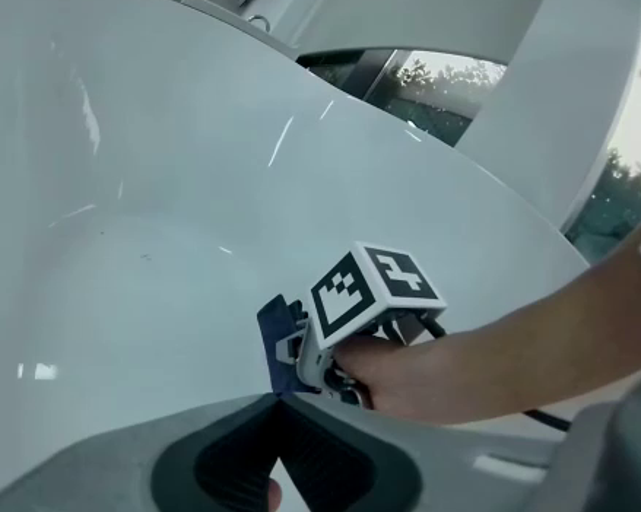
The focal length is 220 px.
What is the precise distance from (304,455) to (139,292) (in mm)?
383

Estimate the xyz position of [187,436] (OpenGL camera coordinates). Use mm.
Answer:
(-41, -58, -48)

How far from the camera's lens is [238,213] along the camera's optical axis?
1.656 feet

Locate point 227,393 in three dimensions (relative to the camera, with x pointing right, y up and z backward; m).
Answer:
(-0.132, -0.200, -0.263)

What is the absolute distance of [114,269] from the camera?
296 mm

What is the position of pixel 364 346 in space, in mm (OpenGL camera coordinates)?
(36, -70, -164)

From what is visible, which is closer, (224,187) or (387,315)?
(387,315)

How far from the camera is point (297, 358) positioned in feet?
0.71

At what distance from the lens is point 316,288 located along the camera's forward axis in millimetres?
190

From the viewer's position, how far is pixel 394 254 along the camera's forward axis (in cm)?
18.8

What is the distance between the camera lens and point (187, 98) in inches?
17.12

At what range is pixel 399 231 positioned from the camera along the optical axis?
12.48 inches

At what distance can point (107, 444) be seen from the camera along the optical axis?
0.03 meters

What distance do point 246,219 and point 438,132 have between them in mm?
991

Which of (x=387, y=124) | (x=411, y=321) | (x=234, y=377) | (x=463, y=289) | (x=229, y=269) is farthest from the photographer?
(x=229, y=269)

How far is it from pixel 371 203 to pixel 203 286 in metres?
0.34

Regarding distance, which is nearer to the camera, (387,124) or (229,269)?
(387,124)

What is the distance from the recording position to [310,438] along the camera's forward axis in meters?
0.07

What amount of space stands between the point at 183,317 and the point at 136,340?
8.8 cm

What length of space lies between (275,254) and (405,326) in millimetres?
328

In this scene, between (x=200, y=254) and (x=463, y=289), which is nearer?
(x=463, y=289)

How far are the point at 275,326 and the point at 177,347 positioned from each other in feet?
0.53

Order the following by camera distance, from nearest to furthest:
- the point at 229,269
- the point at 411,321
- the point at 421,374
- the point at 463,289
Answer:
the point at 421,374, the point at 411,321, the point at 463,289, the point at 229,269
